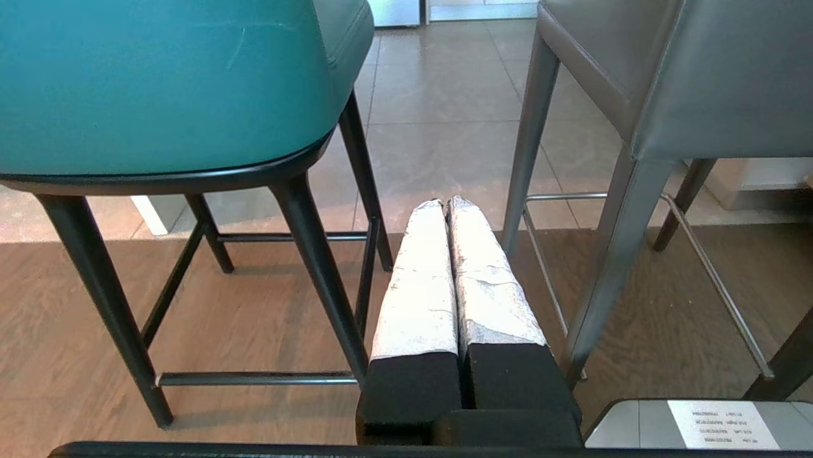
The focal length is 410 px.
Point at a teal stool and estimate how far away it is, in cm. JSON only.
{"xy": [159, 83], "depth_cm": 29.8}
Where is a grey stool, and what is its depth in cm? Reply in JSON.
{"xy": [718, 76], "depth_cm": 33.9}
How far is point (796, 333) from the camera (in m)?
0.599
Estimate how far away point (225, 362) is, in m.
0.832
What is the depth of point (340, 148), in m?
1.437
